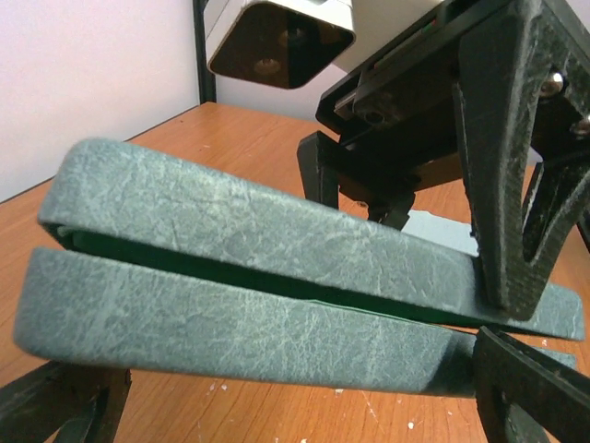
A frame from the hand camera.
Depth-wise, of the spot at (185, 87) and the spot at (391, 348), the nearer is the spot at (391, 348).
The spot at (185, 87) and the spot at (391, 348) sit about 0.819 m from each other.
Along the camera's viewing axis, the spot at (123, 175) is 0.061 m out.
